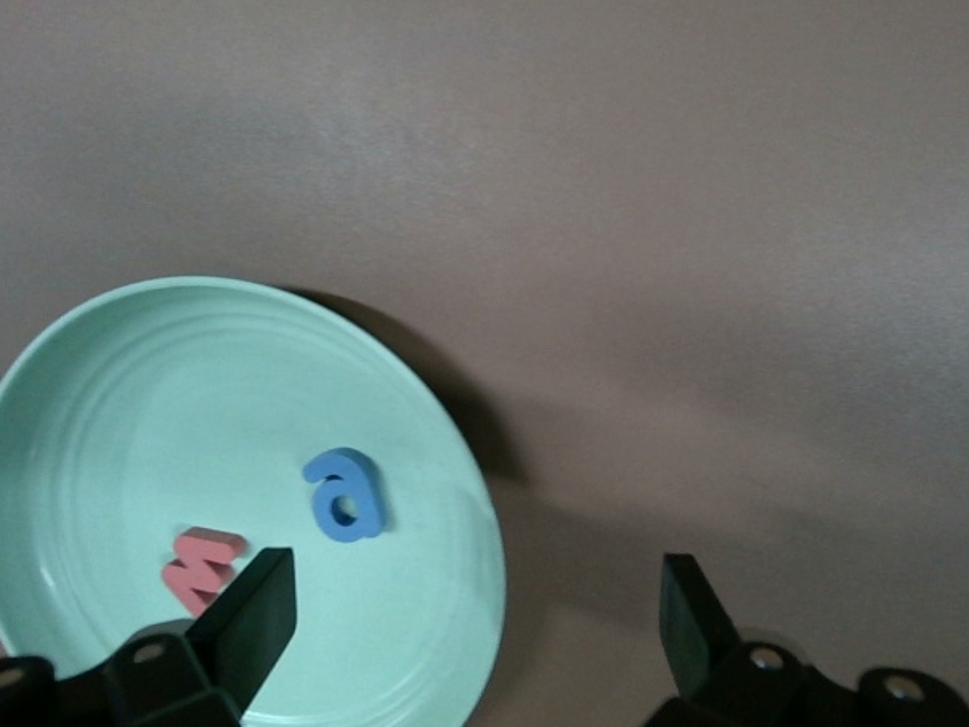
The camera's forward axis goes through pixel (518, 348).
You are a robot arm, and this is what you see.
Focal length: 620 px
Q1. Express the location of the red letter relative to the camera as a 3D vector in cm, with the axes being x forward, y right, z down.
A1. (23.4, -12.0, 8.2)

